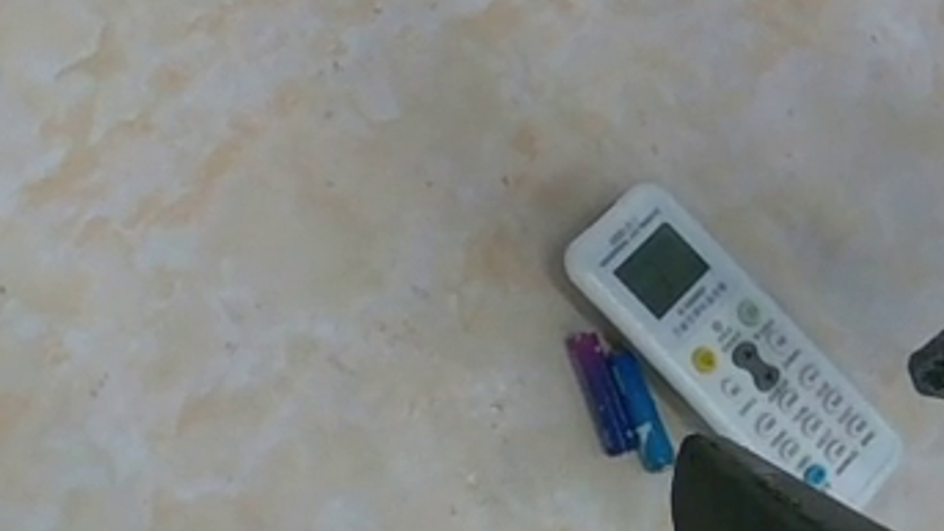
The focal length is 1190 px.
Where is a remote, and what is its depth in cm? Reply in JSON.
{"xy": [648, 262], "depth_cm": 40.6}
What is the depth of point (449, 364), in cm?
40.8
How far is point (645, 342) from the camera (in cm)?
39.9
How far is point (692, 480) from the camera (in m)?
0.142
